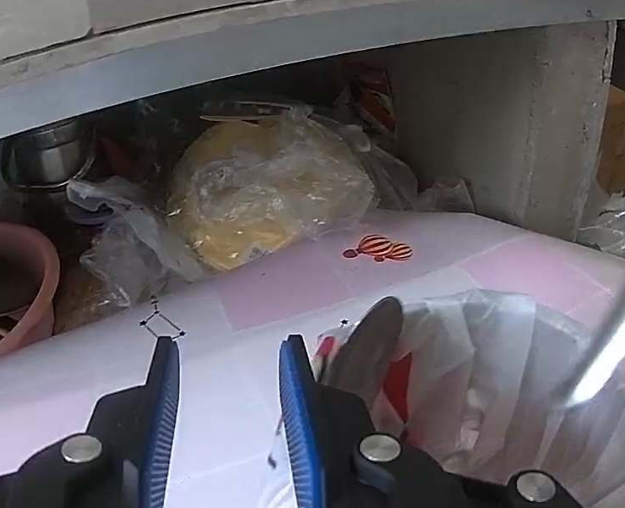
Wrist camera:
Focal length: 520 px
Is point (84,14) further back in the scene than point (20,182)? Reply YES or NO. NO
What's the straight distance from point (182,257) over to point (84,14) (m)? 0.335
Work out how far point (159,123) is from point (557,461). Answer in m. 0.582
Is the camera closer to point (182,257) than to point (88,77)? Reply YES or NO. NO
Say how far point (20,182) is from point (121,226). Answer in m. 0.237
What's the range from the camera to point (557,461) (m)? 0.149
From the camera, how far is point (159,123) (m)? 0.609
